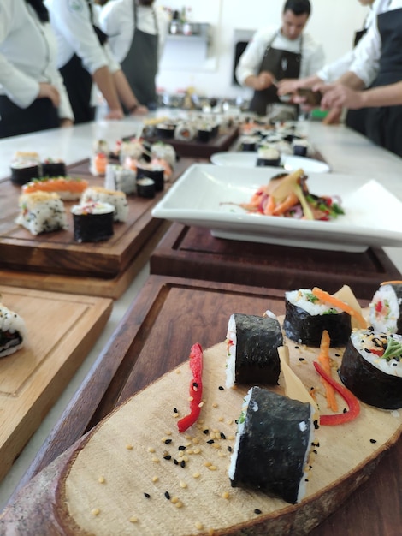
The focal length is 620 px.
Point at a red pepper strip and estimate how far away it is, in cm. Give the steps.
Pixel: (194, 388)
Edges: (184, 431), (198, 344)
Span in the image = sqrt((198 - 184)^2 + (431 - 344)^2) = 88 px
Actual span ≈ 4.1 cm
Depth = focal length * actual span / span in the image = 620 * 4.1 / 88 = 28.9 cm
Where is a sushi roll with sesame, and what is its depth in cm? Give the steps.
Pixel: (273, 445)
Edges: (271, 496), (273, 392)
Span in the image = sqrt((273 - 271)^2 + (496 - 392)^2) = 104 px
Actual span ≈ 4.1 cm
Depth = focal length * actual span / span in the image = 620 * 4.1 / 104 = 24.4 cm
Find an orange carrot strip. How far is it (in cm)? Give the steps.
Pixel: (328, 371)
Edges: (322, 331), (332, 410)
Span in the image = sqrt((332 - 322)^2 + (410 - 331)^2) = 80 px
Actual span ≈ 4.0 cm
Depth = focal length * actual span / span in the image = 620 * 4.0 / 80 = 31.0 cm
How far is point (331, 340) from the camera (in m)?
0.329
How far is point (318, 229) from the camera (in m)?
0.407
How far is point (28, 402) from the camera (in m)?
0.297
